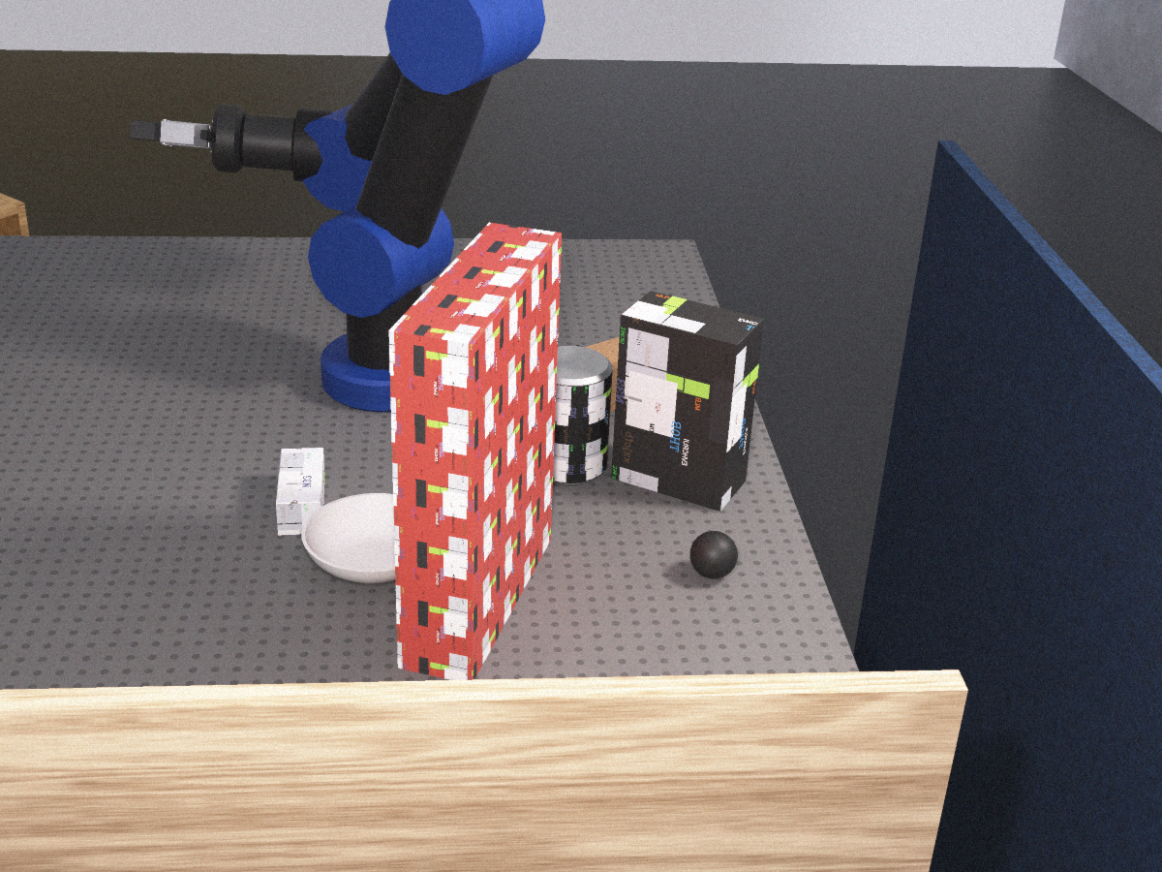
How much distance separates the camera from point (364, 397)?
1453 mm

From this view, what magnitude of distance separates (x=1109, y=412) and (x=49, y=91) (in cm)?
461.5

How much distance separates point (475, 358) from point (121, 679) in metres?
0.375

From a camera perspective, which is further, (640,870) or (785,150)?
(785,150)

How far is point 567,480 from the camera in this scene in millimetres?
1350

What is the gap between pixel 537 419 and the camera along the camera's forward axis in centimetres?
116.4

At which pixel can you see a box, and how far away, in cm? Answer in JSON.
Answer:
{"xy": [685, 398], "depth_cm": 129.5}

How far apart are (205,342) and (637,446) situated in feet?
1.709

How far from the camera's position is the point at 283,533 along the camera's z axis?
126.8 centimetres

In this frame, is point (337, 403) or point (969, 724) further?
point (969, 724)

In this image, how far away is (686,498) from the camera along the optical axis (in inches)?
52.80

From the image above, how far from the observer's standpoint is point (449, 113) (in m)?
1.309

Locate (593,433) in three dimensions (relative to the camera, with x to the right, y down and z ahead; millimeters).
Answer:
(11, -2, 1334)

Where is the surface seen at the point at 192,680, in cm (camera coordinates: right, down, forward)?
(-28.8, 18.1, 109.9)

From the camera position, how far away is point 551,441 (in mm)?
1220

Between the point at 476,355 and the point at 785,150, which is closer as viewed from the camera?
the point at 476,355

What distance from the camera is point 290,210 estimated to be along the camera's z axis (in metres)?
4.306

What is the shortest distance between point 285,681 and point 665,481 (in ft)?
1.335
